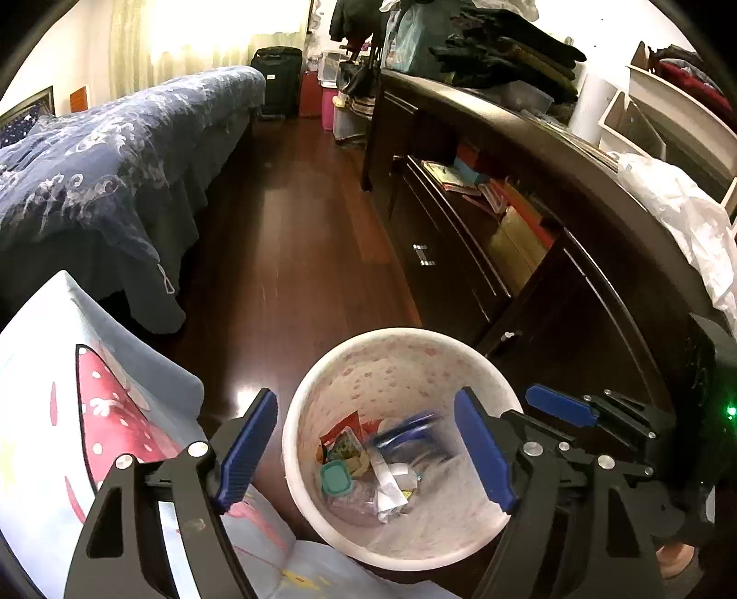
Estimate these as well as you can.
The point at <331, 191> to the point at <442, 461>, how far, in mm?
About 1241 millimetres apart.
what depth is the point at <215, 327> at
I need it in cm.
Depth: 70.9 centimetres.
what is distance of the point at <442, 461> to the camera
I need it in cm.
Around 37.1 centimetres.
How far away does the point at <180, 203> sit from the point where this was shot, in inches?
Approximately 21.4 inches.
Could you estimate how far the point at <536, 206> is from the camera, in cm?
Roughly 41.5 centimetres from the viewpoint.
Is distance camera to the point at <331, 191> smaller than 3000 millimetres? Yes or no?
yes
